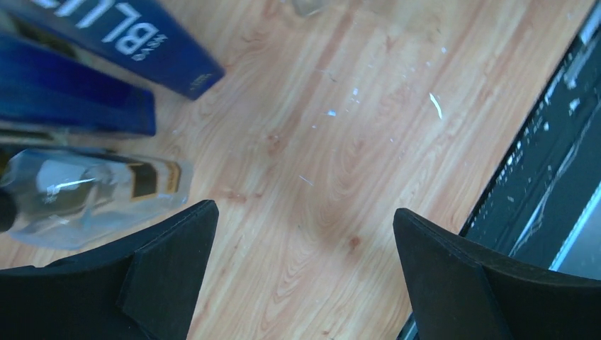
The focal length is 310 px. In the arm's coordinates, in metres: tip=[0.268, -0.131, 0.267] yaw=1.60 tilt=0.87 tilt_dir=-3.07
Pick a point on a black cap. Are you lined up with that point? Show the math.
Black cap: pixel (9, 210)
Going straight down, the gripper lands at: (316, 186)
Gap right in the image ≈ -0.173 m
Gap up in the image ≈ -0.008 m
Image right, in the arm's axes = (cos(yaw), sin(yaw)) = (cos(1.60), sin(1.60)) = (-0.029, 1.000)
Image up, in the arm's axes = (-sin(yaw), cos(yaw)) = (-1.000, -0.029)
Move = gap right · image right + gap up · image up = -0.173 · (-0.029, 1.000) + (-0.008) · (-1.000, -0.029) = (0.013, -0.173) m
Target = tip + move = (0.268, -0.131) + (0.013, -0.173) = (0.281, -0.304) m
Length of the move = √(0.013² + (-0.173)²) = 0.173 m
Lined up (within 0.02 m)? 0.173 ≥ 0.02, so no
